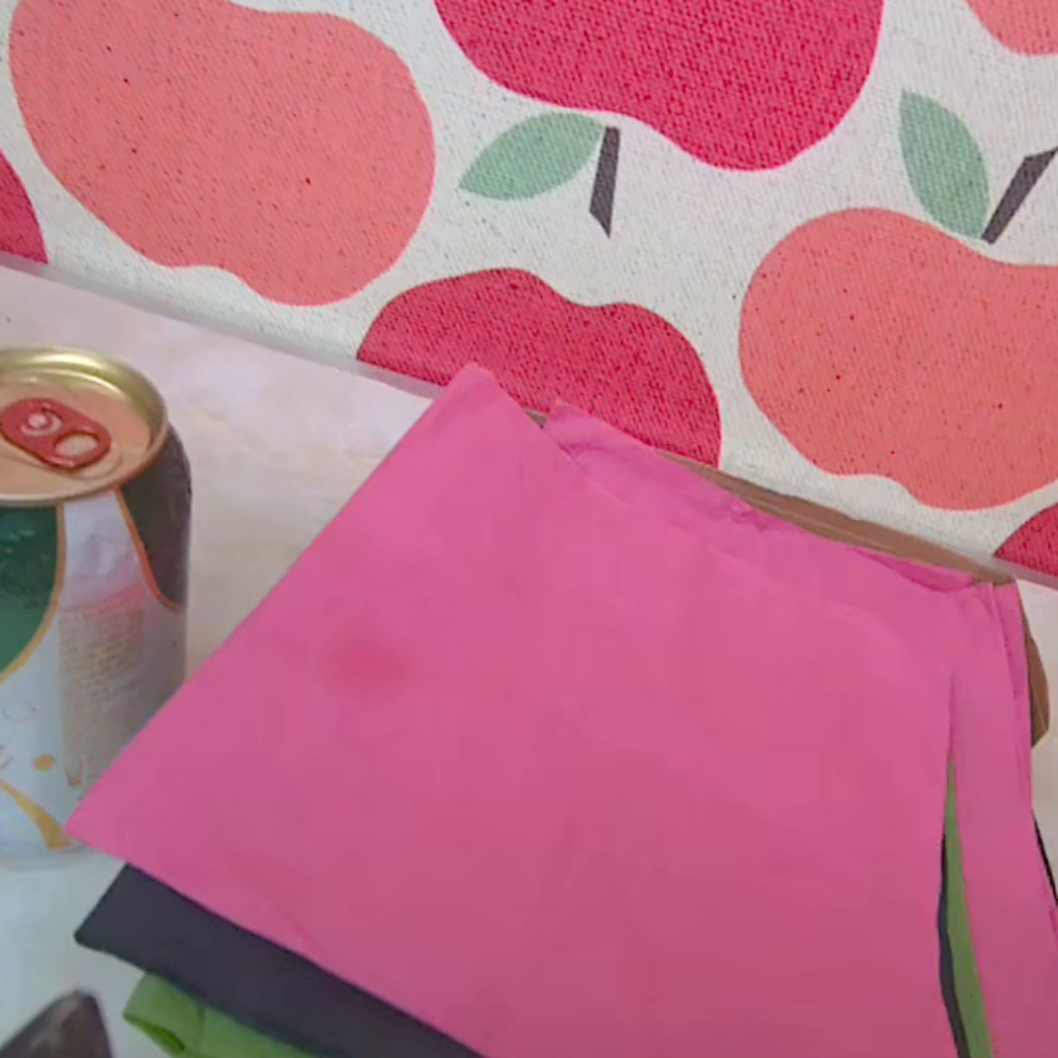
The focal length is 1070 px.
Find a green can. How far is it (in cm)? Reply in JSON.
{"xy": [37, 471], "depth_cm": 23.3}
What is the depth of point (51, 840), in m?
0.28
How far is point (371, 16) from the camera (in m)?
0.45
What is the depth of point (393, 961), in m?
0.22
